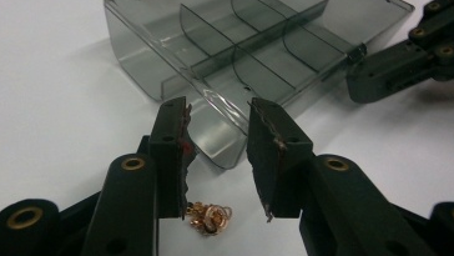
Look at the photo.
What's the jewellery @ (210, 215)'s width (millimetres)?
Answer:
18
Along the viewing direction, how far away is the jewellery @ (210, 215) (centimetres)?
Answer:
13.5
